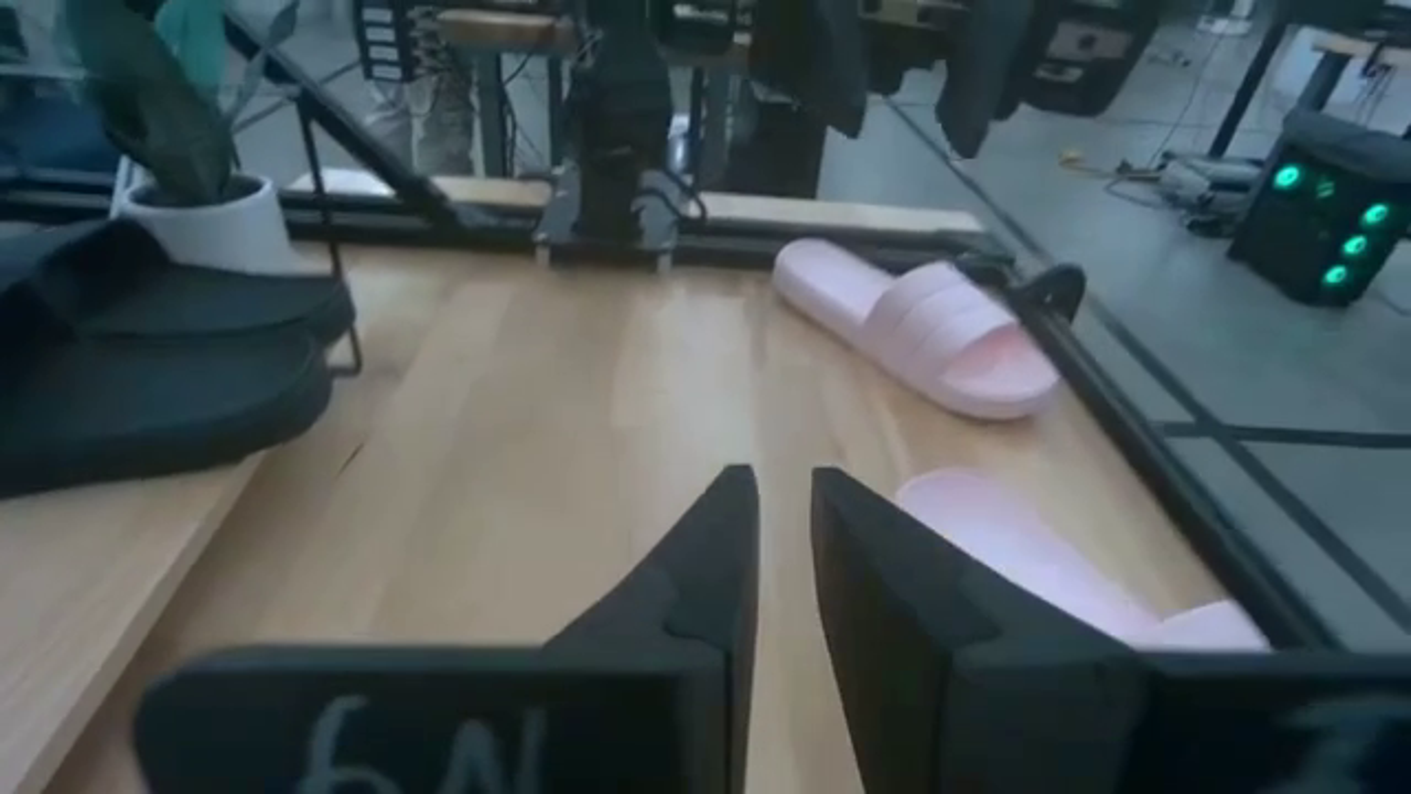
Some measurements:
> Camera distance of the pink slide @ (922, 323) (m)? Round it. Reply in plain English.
Looking through the camera, the pink slide @ (922, 323) is about 0.51 m away.
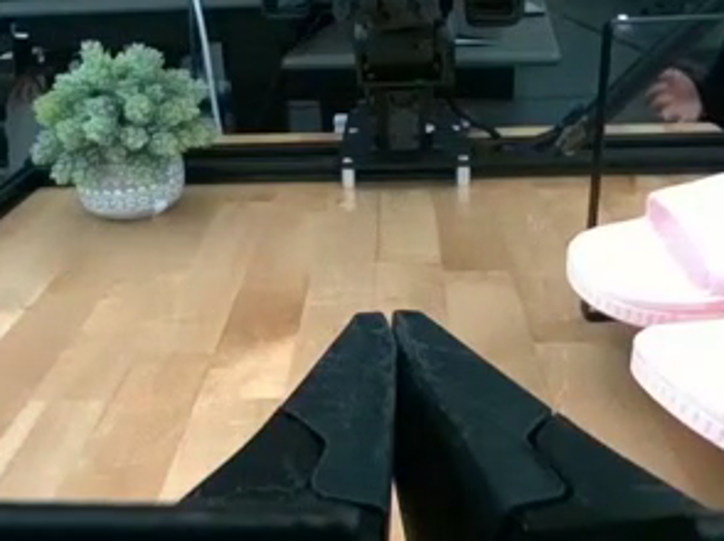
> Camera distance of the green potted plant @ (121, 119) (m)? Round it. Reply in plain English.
Looking through the camera, the green potted plant @ (121, 119) is about 0.63 m away.
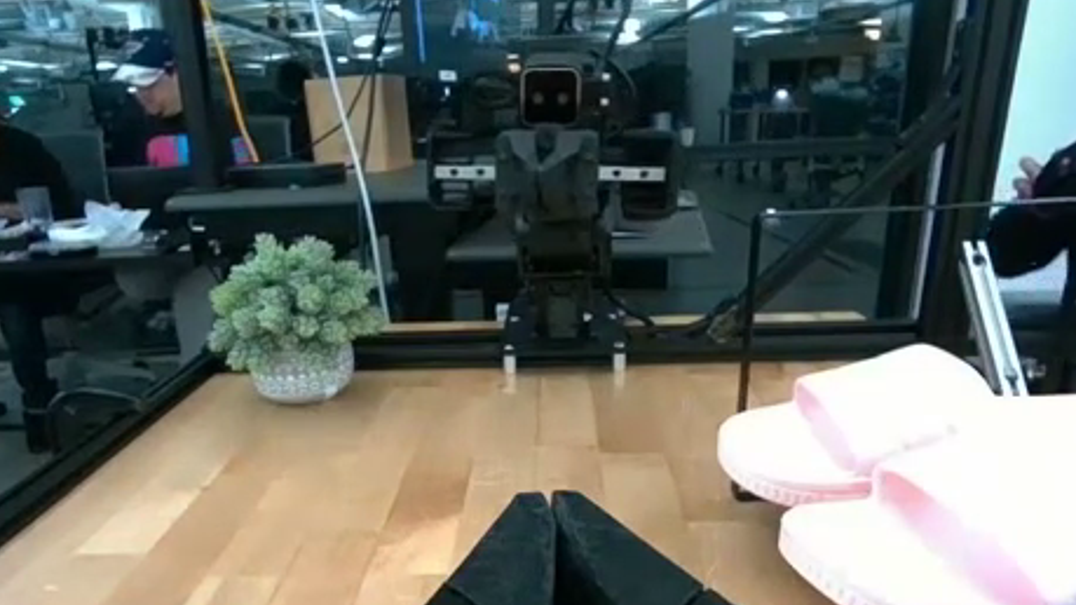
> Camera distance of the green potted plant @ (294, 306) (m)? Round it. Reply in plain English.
Looking through the camera, the green potted plant @ (294, 306) is about 0.63 m away.
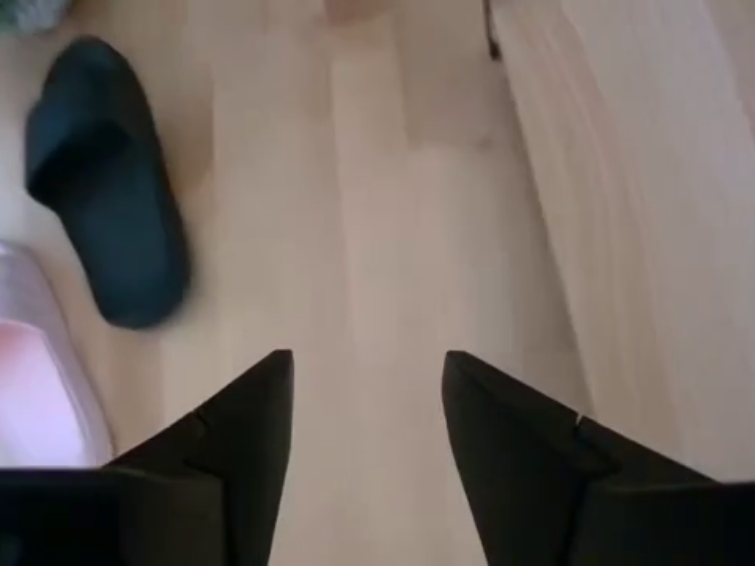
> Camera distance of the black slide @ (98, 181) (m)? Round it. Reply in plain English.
Looking through the camera, the black slide @ (98, 181) is about 0.37 m away.
